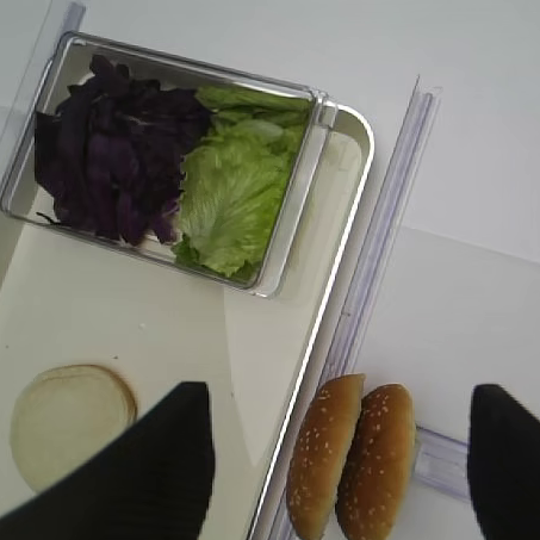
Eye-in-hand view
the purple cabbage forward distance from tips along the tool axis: 293 mm.
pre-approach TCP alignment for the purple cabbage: 150 mm left, 5 mm up.
